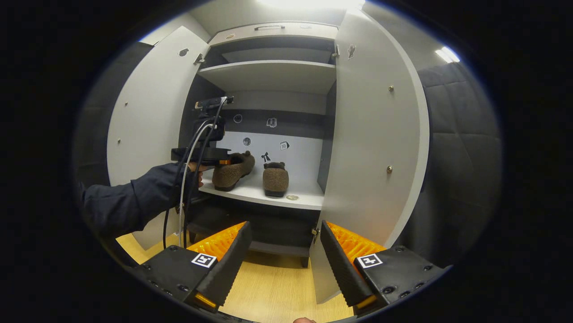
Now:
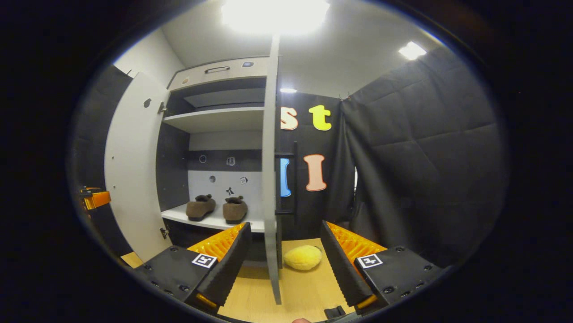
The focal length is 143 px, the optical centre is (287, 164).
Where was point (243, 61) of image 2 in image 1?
[300, 24]
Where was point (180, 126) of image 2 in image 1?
[216, 82]
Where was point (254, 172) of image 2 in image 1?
[297, 137]
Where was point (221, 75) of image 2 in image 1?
[275, 32]
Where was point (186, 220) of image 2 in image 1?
[212, 189]
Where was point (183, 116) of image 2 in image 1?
[225, 67]
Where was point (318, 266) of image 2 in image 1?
hidden
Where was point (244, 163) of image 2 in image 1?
[287, 126]
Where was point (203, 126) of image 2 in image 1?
[244, 81]
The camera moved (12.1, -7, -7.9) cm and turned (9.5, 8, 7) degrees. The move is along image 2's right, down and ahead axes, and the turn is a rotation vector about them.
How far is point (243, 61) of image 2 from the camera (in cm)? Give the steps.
Match in image 1: (300, 24)
Lens distortion: too large to triangulate
Depth ~ 46.5 cm
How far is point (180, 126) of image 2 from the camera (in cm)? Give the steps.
Match in image 1: (216, 82)
Lens distortion: too large to triangulate
Depth ~ 54.0 cm
